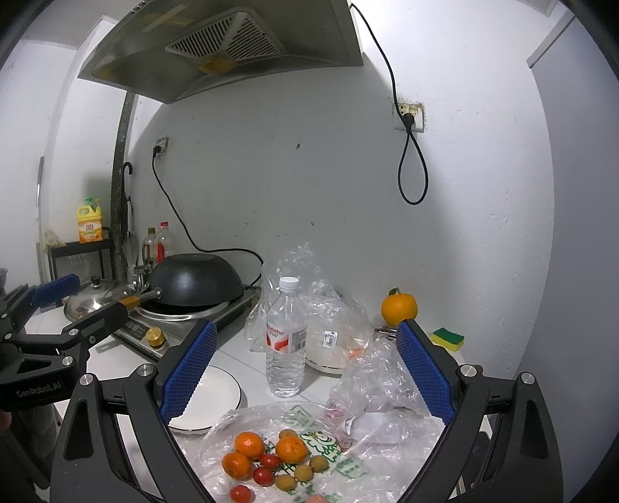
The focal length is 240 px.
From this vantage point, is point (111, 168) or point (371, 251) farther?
point (111, 168)

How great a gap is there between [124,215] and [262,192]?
80.0cm

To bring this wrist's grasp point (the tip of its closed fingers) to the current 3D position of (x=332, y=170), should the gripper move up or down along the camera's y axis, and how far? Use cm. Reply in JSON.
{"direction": "up", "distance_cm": 27.5}

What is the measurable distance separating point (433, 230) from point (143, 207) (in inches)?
47.27

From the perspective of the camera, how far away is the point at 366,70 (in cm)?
57.2

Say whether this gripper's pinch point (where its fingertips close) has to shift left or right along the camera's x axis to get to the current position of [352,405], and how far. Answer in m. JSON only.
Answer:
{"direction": "right", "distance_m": 0.068}

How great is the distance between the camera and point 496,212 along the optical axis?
51.9 cm

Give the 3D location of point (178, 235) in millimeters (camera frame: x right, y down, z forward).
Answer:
(-525, -72, 877)

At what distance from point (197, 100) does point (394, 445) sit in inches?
47.64

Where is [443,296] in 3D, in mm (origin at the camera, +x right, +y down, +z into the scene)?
(397, 126, 604)

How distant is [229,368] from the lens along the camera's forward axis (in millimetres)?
453

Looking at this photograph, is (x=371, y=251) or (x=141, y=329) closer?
(x=141, y=329)

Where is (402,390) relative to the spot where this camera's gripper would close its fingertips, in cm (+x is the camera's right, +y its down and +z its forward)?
(12.6, 14.7, 13.1)

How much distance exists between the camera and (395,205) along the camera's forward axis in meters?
0.618

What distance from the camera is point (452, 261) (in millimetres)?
585

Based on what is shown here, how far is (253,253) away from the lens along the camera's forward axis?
0.774m

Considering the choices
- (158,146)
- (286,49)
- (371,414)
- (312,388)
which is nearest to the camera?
(371,414)

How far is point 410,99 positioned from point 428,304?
61.2cm

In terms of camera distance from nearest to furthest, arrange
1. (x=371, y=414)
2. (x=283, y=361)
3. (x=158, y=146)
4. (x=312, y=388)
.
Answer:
(x=371, y=414)
(x=283, y=361)
(x=312, y=388)
(x=158, y=146)

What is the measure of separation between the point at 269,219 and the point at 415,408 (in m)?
0.644

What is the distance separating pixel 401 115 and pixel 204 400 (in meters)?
0.820

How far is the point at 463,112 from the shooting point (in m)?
0.502

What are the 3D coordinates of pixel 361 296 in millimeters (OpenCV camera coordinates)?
(163, 129, 683)

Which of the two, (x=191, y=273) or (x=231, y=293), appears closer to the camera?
(x=191, y=273)

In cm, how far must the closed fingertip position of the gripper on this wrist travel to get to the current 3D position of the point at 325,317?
36.0

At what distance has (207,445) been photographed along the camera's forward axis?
224 millimetres

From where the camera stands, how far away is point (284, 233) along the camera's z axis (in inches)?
28.87
